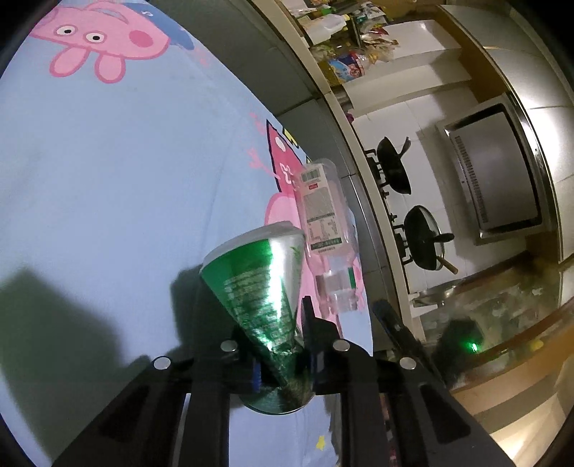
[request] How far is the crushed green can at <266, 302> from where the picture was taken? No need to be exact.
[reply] 9 cm.
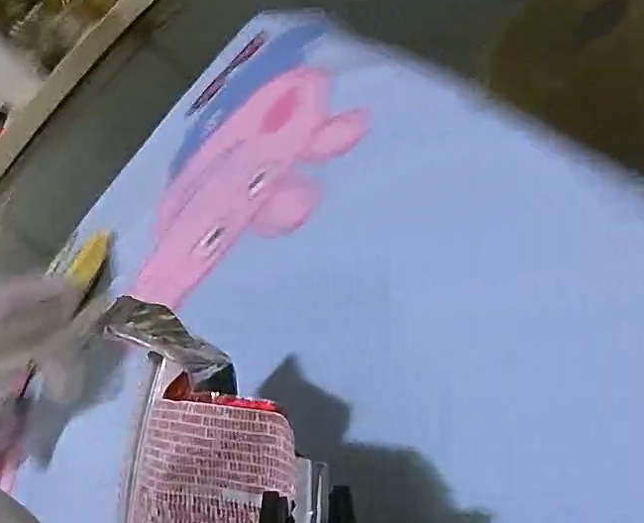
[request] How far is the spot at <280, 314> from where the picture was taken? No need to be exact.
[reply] 23 cm.
